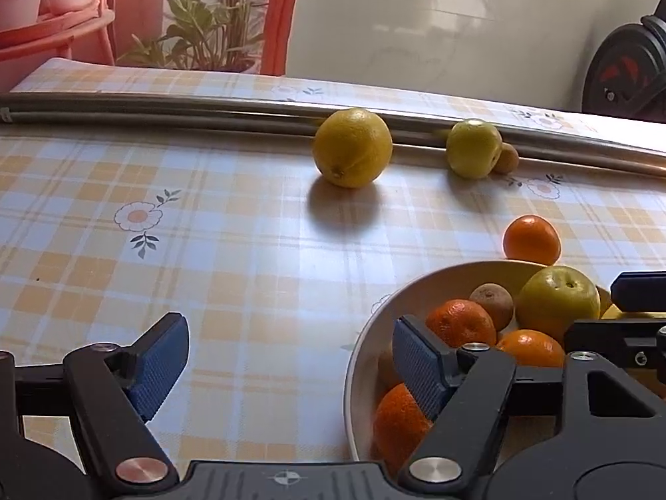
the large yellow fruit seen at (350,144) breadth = 0.06 m
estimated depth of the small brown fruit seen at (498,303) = 0.23 m
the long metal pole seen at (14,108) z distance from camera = 0.39 m
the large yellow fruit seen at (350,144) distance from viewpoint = 0.33 m
